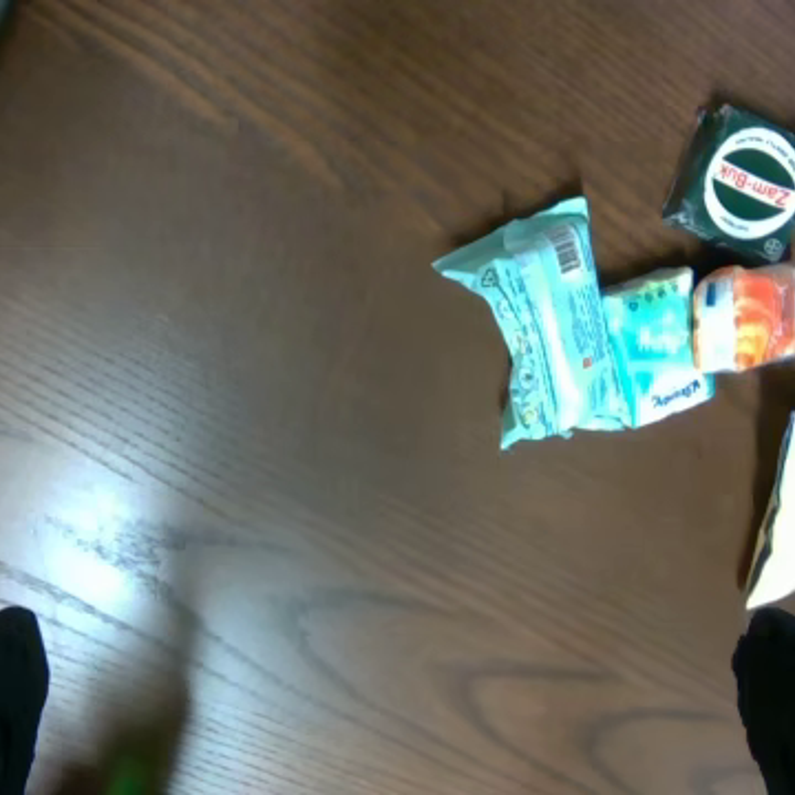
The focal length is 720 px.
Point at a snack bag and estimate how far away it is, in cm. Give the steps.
Location: (745, 299)
Edges: (746, 271), (752, 368)
Apparent size = sqrt((752 - 746)^2 + (368 - 271)^2) = 97 px
Physical size ≈ 5.0 cm
Depth = focal length * physical size / apparent size = 720 * 5.0 / 97 = 37.1 cm
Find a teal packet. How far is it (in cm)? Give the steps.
Location: (528, 266)
Edges: (508, 224), (548, 435)
Apparent size = sqrt((548 - 508)^2 + (435 - 224)^2) = 215 px
Physical size ≈ 10.7 cm
Depth = focal length * physical size / apparent size = 720 * 10.7 / 215 = 35.8 cm
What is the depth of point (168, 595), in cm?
38.1
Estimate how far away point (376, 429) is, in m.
0.38
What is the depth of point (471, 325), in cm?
38.2
